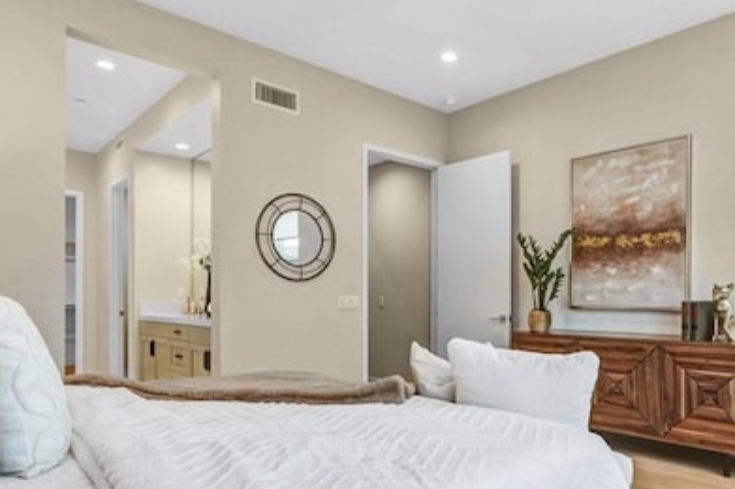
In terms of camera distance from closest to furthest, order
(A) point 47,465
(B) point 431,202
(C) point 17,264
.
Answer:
1. (A) point 47,465
2. (C) point 17,264
3. (B) point 431,202

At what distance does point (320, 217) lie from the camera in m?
4.34

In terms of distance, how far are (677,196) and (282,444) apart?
3250mm

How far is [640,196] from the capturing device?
12.0 feet

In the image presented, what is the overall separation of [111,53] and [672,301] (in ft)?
14.5

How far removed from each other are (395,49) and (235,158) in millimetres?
1402

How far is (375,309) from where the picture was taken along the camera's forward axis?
20.5 feet

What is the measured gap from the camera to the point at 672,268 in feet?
11.2

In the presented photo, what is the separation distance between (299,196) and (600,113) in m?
2.40

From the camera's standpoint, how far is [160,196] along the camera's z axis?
6.01m

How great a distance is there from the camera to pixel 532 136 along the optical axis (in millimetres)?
4478

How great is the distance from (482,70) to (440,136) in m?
1.00

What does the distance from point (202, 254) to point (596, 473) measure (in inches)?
196

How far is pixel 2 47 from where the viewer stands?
3225mm

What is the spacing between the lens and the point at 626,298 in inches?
143

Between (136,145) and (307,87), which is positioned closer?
(307,87)

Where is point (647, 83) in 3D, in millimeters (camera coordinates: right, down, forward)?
(2030, -1156, 3708)

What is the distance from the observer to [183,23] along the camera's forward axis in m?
3.82

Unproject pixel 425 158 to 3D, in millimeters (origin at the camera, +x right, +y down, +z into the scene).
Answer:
(583, -795, 5109)

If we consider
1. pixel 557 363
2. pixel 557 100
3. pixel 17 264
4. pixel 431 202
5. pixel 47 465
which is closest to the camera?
pixel 47 465

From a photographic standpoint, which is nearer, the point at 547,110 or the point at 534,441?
the point at 534,441

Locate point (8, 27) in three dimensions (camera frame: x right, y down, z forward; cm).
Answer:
(-186, -112, 325)

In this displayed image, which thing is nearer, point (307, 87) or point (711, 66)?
point (711, 66)
